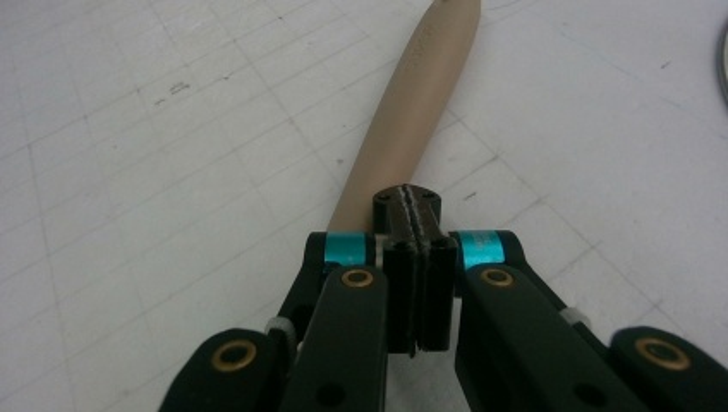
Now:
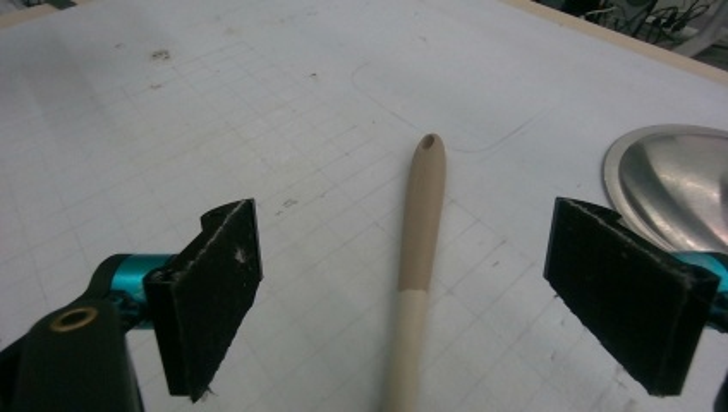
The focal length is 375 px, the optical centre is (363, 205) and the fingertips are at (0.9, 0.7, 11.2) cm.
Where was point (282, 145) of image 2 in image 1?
[197, 7]
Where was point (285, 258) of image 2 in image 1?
[147, 167]
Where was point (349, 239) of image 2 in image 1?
[244, 142]
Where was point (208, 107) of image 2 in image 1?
out of view
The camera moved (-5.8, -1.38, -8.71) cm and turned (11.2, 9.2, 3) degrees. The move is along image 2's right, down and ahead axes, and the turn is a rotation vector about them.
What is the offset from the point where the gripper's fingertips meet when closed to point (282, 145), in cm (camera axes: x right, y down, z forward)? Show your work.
Same point in image 1: (197, 7)
Lens distortion: small
With the camera's turn undone = (197, 7) rotated by (-11.2, -9.2, -3) degrees = (127, 91)
Parallax in x = 127 - 282 = -155 px
Pixels from centre = 127 - 363 = -236 px
Depth = (focal length * move right - pixels from centre * move ahead) / parallax = (375 * (-5.8) - (-236) * (-8.71)) / (-155) = (-2175 - 2055.56) / (-155) = -4230.56 / (-155) = 27.3 cm
Right of the camera = (x - centre x) * depth / focal length = (282 - 363) * 27.3 / 375 = -5.9 cm
Down from the camera = (y - centre y) * depth / focal length = (145 - 205) * 27.3 / 375 = -4.4 cm
From the fingertips = (right, down, depth) - fingertips = (-5.9, -4.4, 27.3) - (0.9, 0.7, 11.2) = (-6.8, -5.1, 16.1) cm
If I closed now, would that point be between the fingertips? no
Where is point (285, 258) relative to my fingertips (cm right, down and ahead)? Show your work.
Same point in image 1: (147, 167)
Lens distortion: small
With the camera's turn undone = (147, 167) rotated by (-11.2, -9.2, -3) degrees = (57, 255)
Parallax in x = 57 - 285 = -228 px
Pixels from centre = 57 - 363 = -306 px
Depth = (focal length * move right - pixels from centre * move ahead) / parallax = (375 * (-5.8) - (-306) * (-8.71)) / (-228) = (-2175 - 2665.26) / (-228) = -4840.26 / (-228) = 21.2 cm
Right of the camera = (x - centre x) * depth / focal length = (285 - 363) * 21.2 / 375 = -4.4 cm
Down from the camera = (y - centre y) * depth / focal length = (258 - 205) * 21.2 / 375 = 3.0 cm
From the fingertips = (right, down, depth) - fingertips = (-4.4, 3.0, 21.2) - (0.9, 0.7, 11.2) = (-5.3, 2.3, 10.0) cm
If I closed now, would that point be between the fingertips? no
